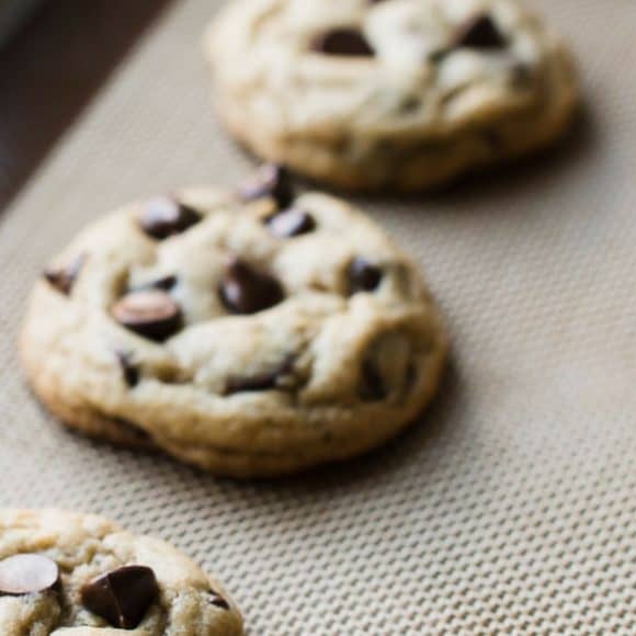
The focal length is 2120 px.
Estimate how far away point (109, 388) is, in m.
0.360
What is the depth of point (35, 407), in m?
0.375
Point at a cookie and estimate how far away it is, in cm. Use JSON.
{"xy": [236, 331], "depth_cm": 36.2}
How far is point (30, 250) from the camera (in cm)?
40.1
